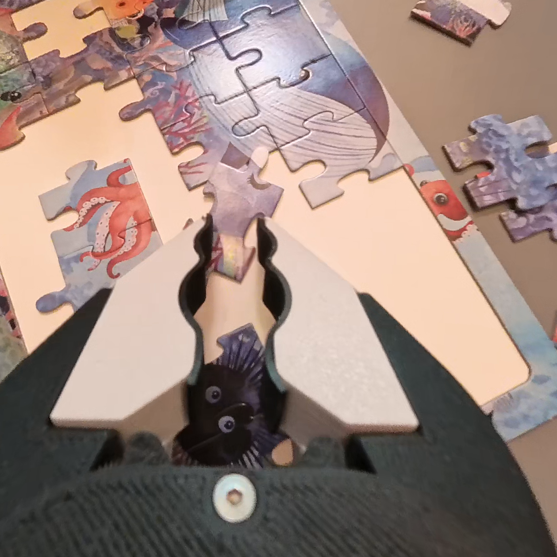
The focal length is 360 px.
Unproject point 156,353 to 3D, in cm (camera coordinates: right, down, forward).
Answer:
(-2.7, 1.6, 7.5)

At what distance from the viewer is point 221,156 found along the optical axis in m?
0.164

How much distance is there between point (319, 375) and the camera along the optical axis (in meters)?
0.075

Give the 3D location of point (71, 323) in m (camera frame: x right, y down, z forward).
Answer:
(-0.049, 0.010, 0.079)

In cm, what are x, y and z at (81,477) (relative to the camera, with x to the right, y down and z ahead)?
(-3.1, 3.0, 5.4)

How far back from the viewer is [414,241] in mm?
165

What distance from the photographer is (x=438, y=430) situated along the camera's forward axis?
0.069 m

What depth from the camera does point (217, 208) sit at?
0.527ft

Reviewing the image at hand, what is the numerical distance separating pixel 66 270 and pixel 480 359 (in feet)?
0.596

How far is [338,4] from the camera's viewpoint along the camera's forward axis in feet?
0.591

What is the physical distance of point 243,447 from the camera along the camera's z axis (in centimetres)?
14.7

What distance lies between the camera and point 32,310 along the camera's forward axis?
0.487 feet

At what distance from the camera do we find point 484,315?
0.163m

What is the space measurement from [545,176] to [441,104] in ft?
0.183

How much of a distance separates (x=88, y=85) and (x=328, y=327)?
17.4 cm

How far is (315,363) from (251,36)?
0.174 metres

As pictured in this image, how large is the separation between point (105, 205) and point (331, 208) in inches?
4.13
